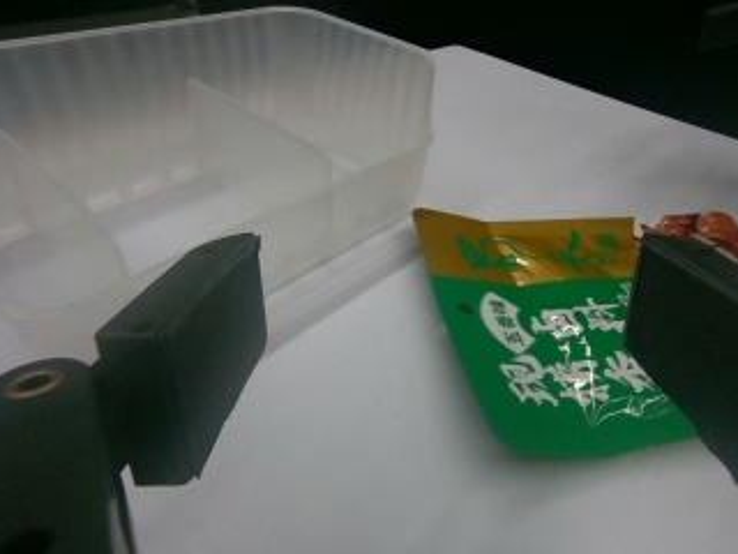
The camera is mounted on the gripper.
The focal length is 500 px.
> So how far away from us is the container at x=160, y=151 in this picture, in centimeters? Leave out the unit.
31.4
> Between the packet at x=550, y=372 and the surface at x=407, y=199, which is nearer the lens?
packet at x=550, y=372
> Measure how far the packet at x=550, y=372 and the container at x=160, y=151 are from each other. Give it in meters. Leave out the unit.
0.256
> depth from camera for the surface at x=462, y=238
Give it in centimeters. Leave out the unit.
28.3
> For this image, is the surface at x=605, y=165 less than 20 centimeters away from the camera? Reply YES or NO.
NO
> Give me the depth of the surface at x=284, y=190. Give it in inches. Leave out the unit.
11.0
